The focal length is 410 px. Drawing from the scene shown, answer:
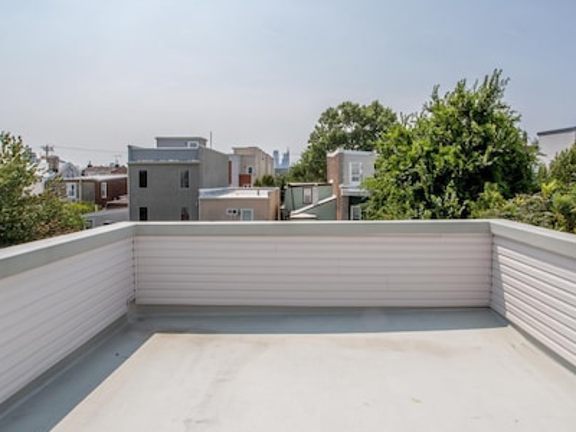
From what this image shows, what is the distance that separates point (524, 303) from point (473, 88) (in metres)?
5.41

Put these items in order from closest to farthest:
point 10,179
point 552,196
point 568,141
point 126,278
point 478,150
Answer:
point 126,278
point 552,196
point 478,150
point 10,179
point 568,141

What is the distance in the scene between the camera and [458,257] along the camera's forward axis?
3824 mm

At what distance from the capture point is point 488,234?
377 centimetres

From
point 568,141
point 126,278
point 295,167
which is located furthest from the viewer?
point 295,167

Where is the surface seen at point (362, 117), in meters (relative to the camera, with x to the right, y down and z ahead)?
(6.93, -9.13, 37.42)

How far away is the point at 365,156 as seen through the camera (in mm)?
22457

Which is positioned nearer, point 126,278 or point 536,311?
point 536,311

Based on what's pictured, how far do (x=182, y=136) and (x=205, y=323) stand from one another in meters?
35.2

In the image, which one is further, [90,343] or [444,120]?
[444,120]

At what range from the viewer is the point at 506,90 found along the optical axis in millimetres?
7276

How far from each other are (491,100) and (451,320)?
5250 millimetres

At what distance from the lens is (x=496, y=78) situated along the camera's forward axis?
727cm

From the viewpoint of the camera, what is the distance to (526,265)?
10.6ft

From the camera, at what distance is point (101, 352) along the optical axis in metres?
3.19

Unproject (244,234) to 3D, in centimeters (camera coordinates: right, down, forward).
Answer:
(-39, 16, 380)

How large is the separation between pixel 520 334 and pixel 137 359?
2.97 m

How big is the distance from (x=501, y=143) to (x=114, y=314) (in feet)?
21.2

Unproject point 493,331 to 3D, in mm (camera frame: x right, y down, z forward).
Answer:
(1723, 963, 3388)

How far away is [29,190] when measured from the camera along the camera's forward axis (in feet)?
36.0

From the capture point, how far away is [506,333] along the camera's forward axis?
11.0ft

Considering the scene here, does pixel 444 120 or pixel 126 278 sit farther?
pixel 444 120

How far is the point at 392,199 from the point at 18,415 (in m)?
6.43
